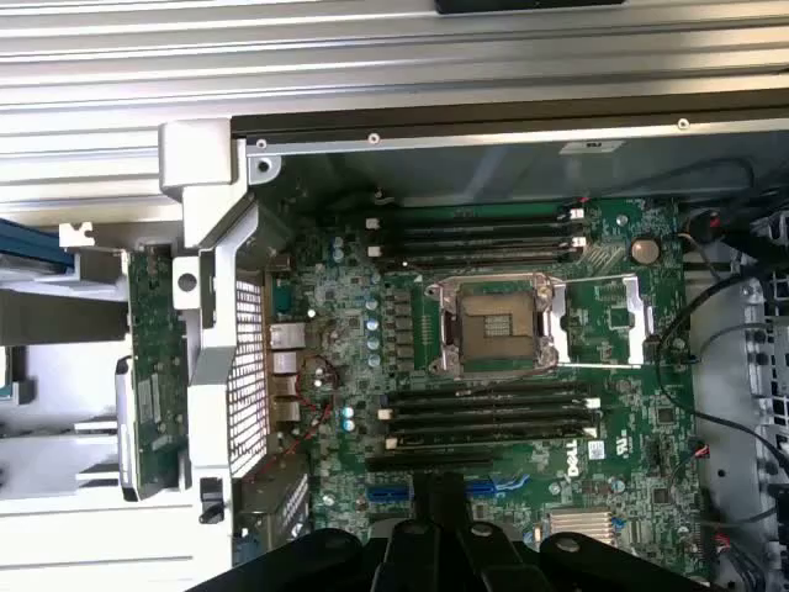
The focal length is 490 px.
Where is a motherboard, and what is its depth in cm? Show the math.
Position in the image: (472, 339)
Endpoints: (280, 398), (658, 387)
Apparent size = √((658 - 280)² + (398 - 387)²) = 378 px
True size ≈ 27.6 cm
Distance = focal length × true size / apparent size = 490 × 27.6 / 378 = 35.8 cm
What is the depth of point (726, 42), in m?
0.39
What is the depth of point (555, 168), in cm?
27.7
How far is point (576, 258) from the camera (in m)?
0.35
